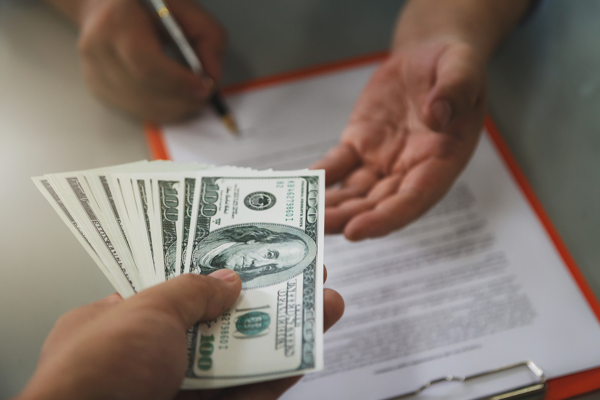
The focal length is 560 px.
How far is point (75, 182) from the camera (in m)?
0.30
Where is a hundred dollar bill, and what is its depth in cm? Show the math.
Position in the image: (267, 274)
Edges: (253, 381), (266, 174)
Apparent size = √((266 − 253)² + (381 − 174)²) = 207 px
Real size ≈ 10.6 cm
Distance from the camera = focal length × real size / apparent size = 560 × 10.6 / 207 = 28.7 cm
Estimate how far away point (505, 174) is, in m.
0.42
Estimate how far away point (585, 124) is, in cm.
38.5
